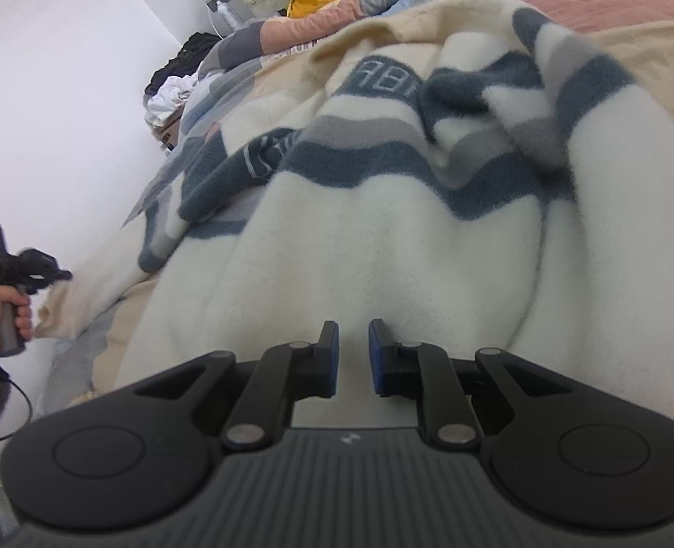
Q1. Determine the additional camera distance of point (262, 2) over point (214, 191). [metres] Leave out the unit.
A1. 0.652

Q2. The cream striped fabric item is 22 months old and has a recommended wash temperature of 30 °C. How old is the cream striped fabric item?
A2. The cream striped fabric item is 22 months old.

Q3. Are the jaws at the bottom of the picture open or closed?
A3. Slightly open

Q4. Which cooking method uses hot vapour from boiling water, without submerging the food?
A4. Steaming

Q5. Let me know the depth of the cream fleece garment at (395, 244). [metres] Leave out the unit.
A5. 0.174

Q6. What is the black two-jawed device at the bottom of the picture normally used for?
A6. Grasping and picking things up

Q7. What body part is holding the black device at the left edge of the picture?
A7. Hand

